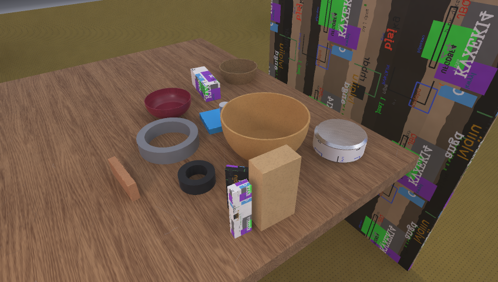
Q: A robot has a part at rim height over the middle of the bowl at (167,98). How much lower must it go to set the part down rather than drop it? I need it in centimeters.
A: 2.7
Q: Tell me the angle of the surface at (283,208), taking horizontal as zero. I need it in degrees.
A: 90
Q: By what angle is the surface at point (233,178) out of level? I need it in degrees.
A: 90
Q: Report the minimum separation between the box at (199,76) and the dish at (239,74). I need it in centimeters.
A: 3.1
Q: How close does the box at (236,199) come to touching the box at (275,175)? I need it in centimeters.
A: 0.8
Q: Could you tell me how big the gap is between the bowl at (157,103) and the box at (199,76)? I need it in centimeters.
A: 3.5
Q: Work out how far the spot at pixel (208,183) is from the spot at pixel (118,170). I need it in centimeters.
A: 12.8
